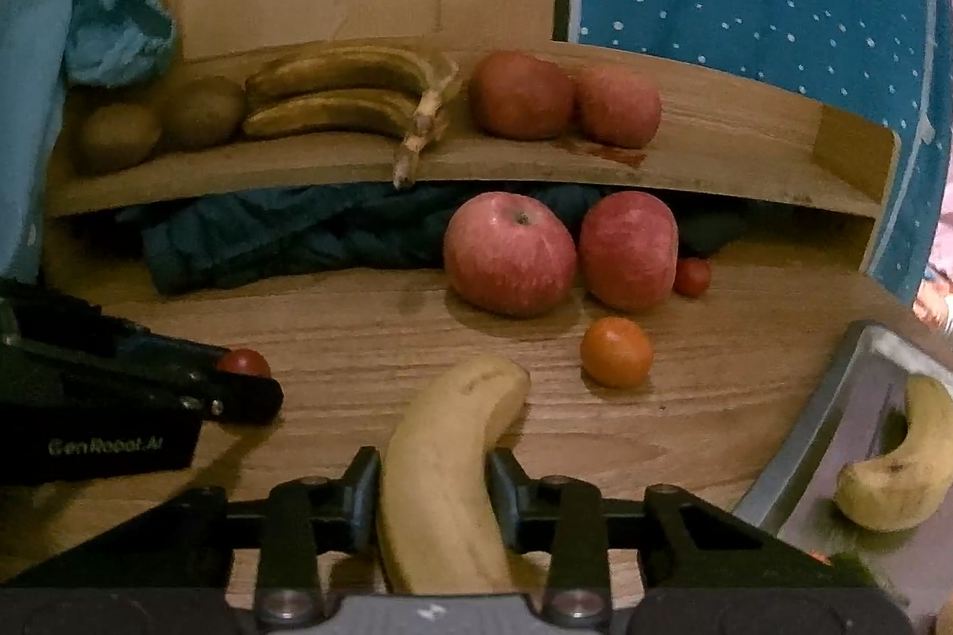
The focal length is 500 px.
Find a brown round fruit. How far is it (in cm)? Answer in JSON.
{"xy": [522, 96], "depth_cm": 27.3}
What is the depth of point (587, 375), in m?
0.216
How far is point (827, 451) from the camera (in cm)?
16.7
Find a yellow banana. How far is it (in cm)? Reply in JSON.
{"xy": [437, 529], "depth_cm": 11.2}
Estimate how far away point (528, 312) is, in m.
0.241
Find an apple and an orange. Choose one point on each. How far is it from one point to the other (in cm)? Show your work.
Apple: at (507, 249), depth ≈ 22.6 cm
Orange: at (615, 349), depth ≈ 19.8 cm
Difference in the image plane ≈ 6.2 cm
Depth difference = 22.6 − 19.8 = 2.8 cm
Straight-line distance = √(difference in the image plane² + depth difference²) = √(6.2² + 2.8²) = 6.8 cm
